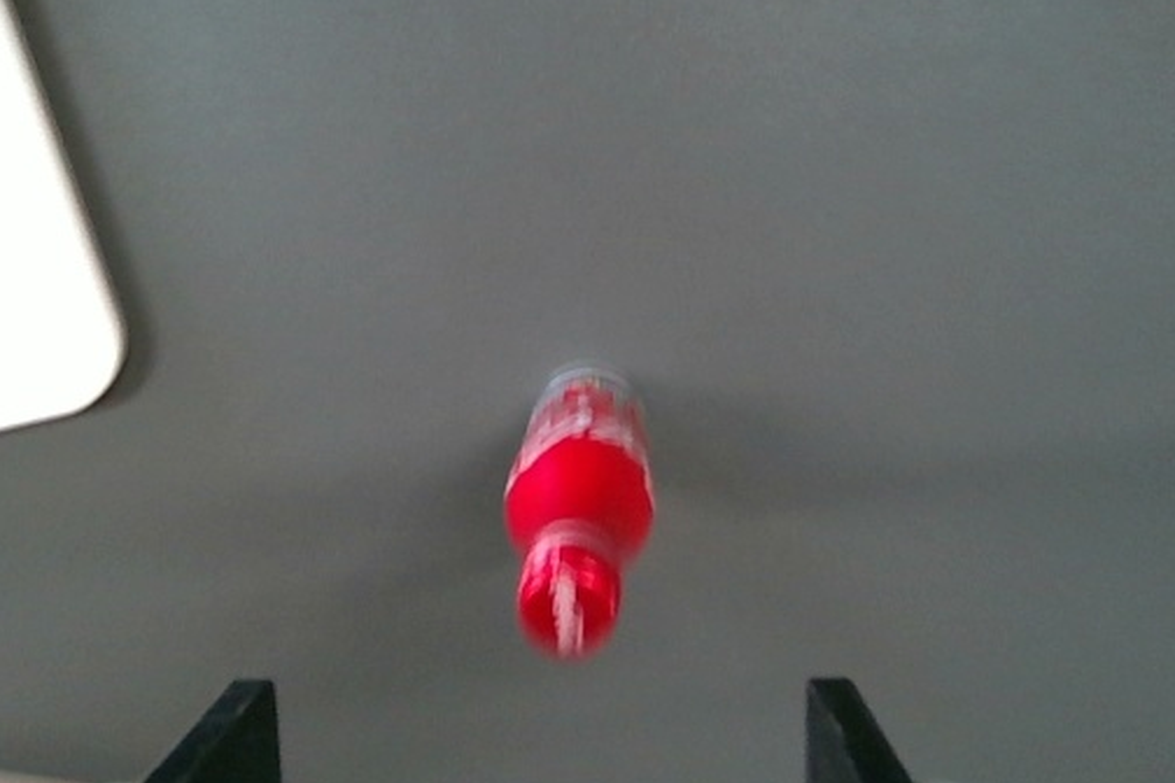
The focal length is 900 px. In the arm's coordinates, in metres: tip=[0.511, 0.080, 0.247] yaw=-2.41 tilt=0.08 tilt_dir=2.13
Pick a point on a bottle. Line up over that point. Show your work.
Bottle: pixel (581, 504)
Spot straight below the gripper: (566, 460)
Offset right in the picture ≈ 0.005 m
Offset up in the picture ≈ -0.008 m
Picture right, in the arm's axes = (cos(yaw), sin(yaw)) = (cos(-2.41), sin(-2.41)) = (-0.744, -0.668)
Picture up, in the arm's axes = (-sin(yaw), cos(yaw)) = (0.668, -0.744)
Move = offset right × picture right + offset up × picture up = 0.005 × (-0.744, -0.668) + (-0.008) × (0.668, -0.744) = (-0.009, 0.003) m
New position = tip + move = (0.511, 0.080) + (-0.009, 0.003) = (0.502, 0.083) m
Length of the move = √((-0.009)² + 0.003²) = 0.009 m
Lined up already (within 0.02 m)? 0.009 < 0.02, so yes
